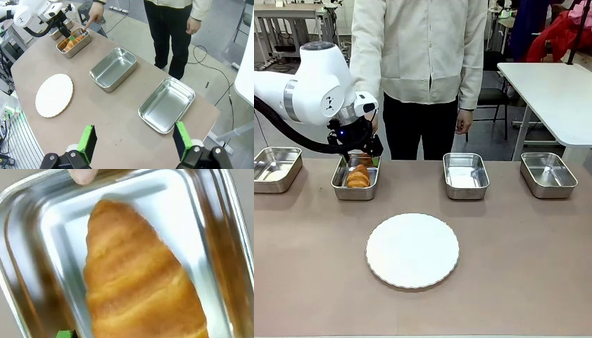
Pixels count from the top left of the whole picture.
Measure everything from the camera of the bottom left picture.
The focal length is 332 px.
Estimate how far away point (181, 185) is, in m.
0.203
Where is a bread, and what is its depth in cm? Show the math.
Pixel: (147, 300)
Edge pixels: (89, 313), (196, 292)
Apparent size = sqrt((196 - 89)^2 + (313 - 292)^2) = 109 px
Actual size ≈ 6.3 cm
Distance = focal length * actual size / apparent size = 332 * 6.3 / 109 = 19.2 cm
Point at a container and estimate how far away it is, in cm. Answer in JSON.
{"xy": [17, 217], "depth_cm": 17.5}
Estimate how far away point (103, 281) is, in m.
0.183
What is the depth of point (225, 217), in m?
0.172
